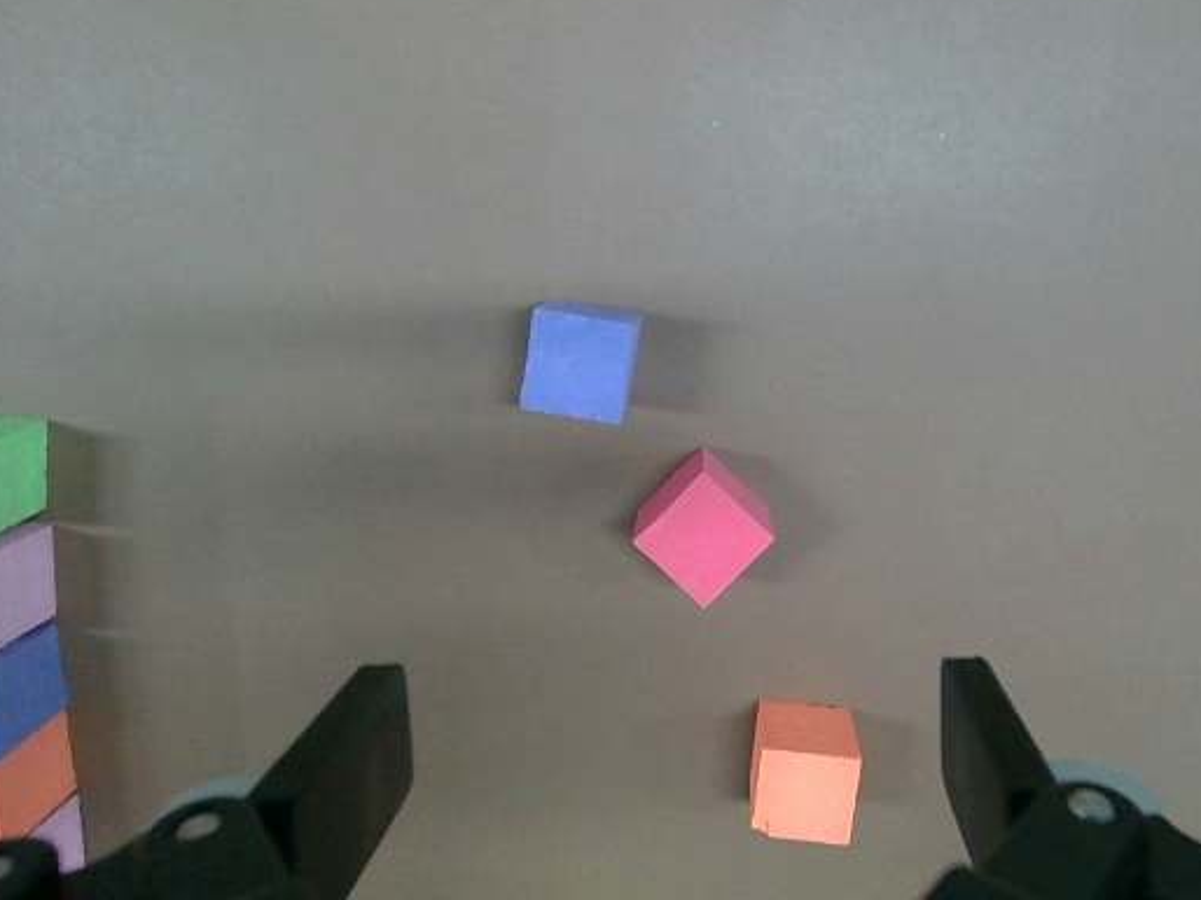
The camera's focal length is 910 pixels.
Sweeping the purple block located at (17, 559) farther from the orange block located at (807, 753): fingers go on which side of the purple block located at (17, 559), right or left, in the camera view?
right
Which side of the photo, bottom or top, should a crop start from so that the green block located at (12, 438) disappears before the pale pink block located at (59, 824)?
top
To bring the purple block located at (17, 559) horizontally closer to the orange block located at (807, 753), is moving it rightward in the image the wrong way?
no
